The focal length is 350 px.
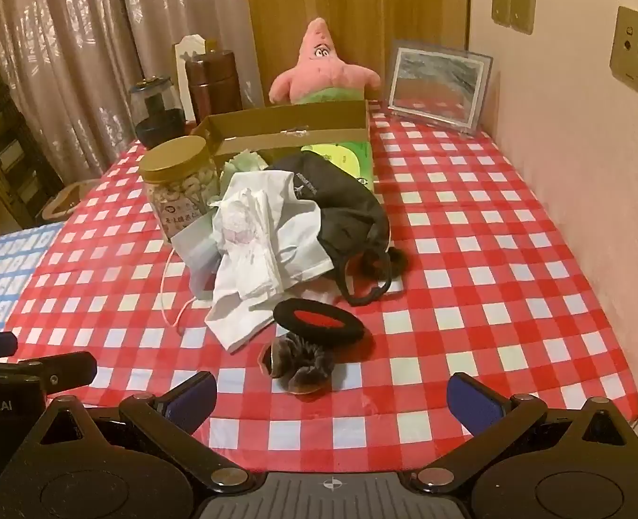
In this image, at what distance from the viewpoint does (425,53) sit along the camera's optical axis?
607 mm

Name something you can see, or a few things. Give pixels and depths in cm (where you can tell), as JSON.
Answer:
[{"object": "dark furry scrunchie", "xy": [302, 366], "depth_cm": 29.2}, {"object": "open cardboard box", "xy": [286, 120], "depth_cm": 68.3}, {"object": "white cloth", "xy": [258, 252], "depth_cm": 35.7}, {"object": "black garment", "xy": [347, 210], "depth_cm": 36.4}, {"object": "pink star-shaped plush", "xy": [321, 73], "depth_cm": 63.9}, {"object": "black oval band", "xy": [319, 323]}]

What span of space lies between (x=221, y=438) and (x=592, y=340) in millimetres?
388

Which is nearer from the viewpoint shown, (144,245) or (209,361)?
(209,361)

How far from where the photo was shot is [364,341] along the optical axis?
33.0 centimetres

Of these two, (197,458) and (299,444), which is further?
(299,444)

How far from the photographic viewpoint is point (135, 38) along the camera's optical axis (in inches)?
52.56

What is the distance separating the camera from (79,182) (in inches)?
73.84

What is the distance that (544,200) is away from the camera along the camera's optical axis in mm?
459

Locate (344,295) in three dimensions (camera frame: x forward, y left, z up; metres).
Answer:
(0.360, -0.027, -0.037)

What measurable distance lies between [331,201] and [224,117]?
1.465ft

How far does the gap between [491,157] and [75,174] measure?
2353 mm

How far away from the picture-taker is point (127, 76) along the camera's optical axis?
1422 mm

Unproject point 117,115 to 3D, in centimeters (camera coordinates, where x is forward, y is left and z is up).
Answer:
(161.1, 112.2, 82.5)

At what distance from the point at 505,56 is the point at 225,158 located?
540 millimetres

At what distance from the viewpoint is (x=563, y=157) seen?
0.396 metres

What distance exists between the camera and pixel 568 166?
38.4cm

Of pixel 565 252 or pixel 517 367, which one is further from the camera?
pixel 565 252
